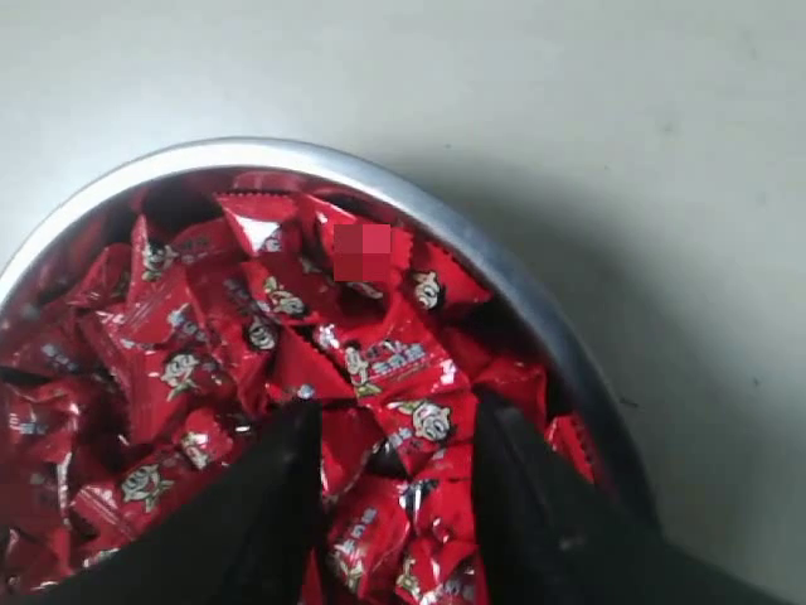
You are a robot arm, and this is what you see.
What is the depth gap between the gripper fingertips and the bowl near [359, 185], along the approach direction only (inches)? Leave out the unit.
2.1
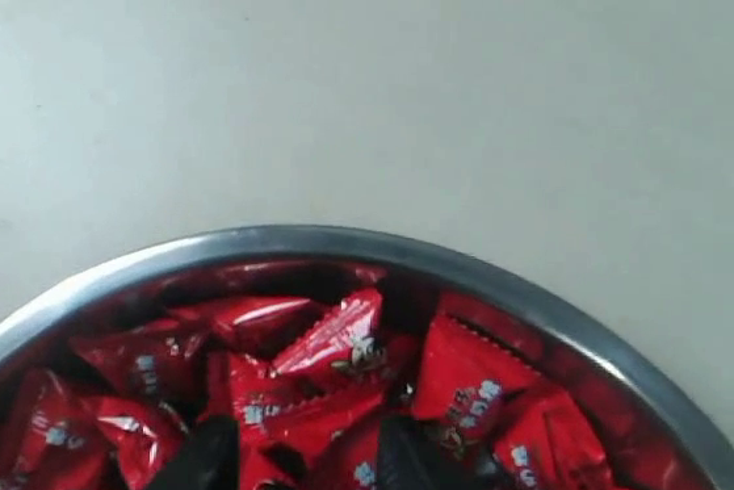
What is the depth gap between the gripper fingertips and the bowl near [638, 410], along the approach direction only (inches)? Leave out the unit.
0.9
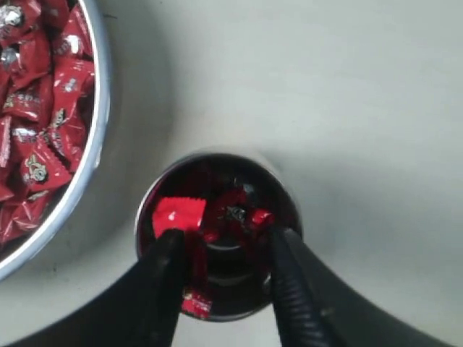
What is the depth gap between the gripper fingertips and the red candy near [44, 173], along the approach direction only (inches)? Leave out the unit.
3.2
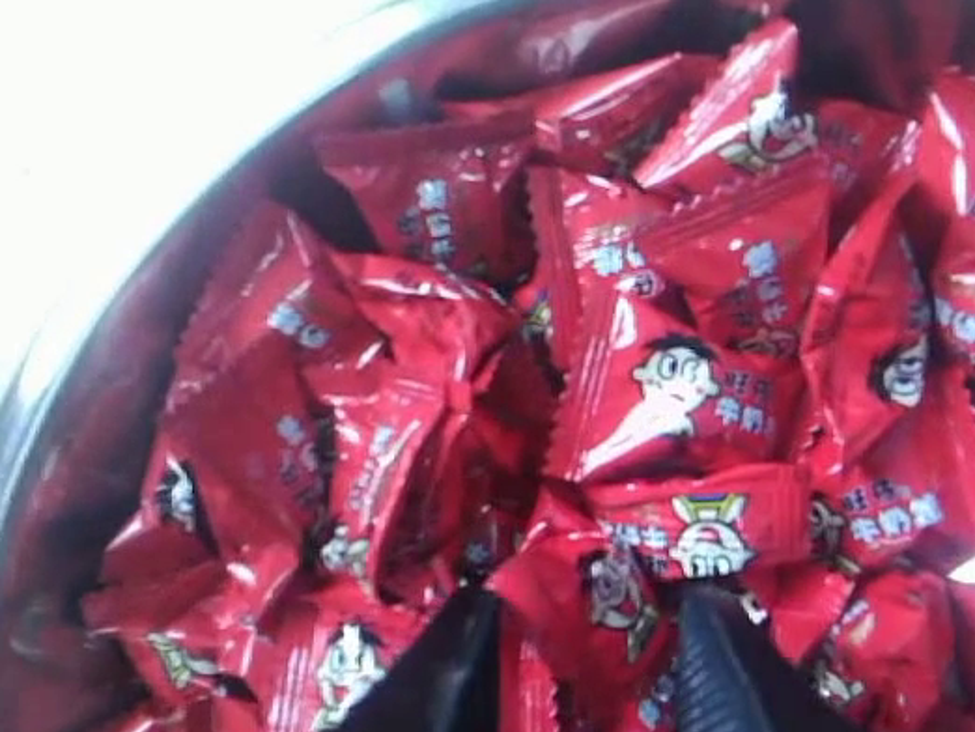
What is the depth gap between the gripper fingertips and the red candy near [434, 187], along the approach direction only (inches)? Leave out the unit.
1.7
